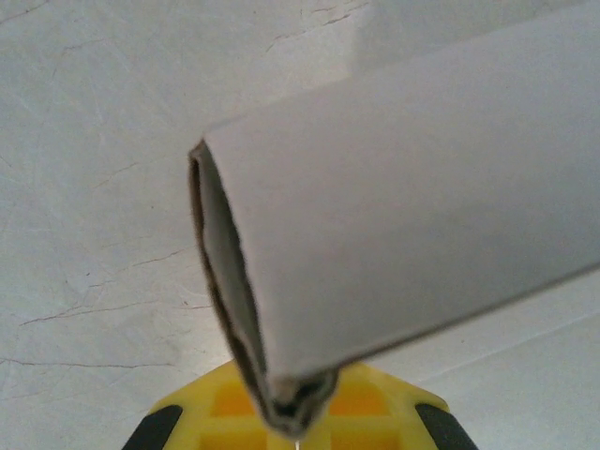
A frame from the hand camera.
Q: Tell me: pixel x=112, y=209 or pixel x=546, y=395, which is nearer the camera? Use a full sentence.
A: Between pixel x=546, y=395 and pixel x=112, y=209, the nearer to the camera turns out to be pixel x=112, y=209.
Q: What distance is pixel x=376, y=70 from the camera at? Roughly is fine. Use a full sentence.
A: Pixel x=376, y=70 sits 13 centimeters from the camera.
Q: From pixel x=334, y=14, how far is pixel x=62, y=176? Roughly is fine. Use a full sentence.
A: In the real scene, pixel x=334, y=14 and pixel x=62, y=176 are separated by 11 centimeters, point to point.
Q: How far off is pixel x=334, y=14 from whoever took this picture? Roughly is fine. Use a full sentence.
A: The camera is separated from pixel x=334, y=14 by 13 centimeters.
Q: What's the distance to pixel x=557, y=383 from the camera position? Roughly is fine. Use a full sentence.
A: The estimated depth of pixel x=557, y=383 from the camera is 17 centimeters.
